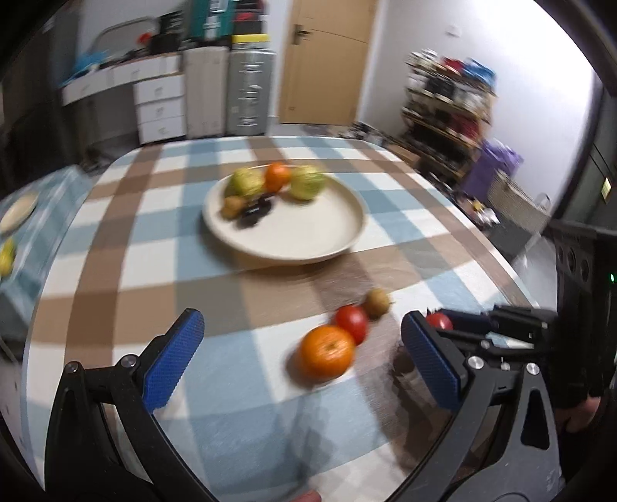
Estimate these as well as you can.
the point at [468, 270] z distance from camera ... 28.0 cm
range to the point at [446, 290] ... 24.6 cm
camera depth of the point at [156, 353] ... 6.9 cm
